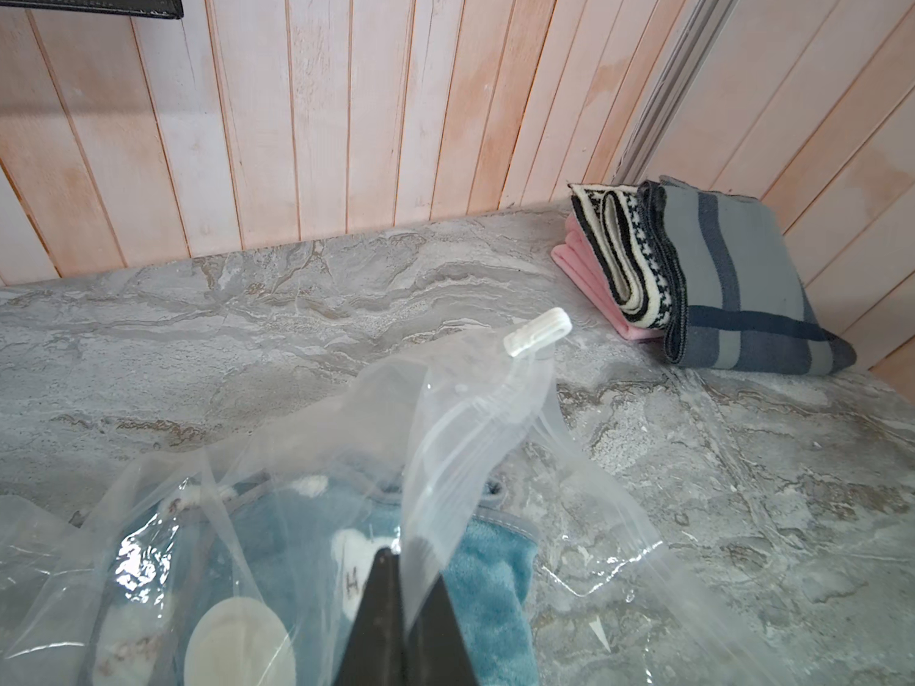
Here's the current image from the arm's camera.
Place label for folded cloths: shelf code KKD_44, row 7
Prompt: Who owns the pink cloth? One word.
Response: Unknown

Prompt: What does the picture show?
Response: A clear plastic bag with a white slider lies over a blue patterned cloth on a grey marbled surface, with folded cloths stacked near a wood-panelled wall.

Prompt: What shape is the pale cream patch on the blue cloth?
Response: It is roughly oval.

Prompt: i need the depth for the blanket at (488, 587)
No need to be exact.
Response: Approximately 10 in.

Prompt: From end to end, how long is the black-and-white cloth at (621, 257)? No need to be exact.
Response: Probably 7 in.

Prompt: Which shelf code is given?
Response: Shelf code KKD_44

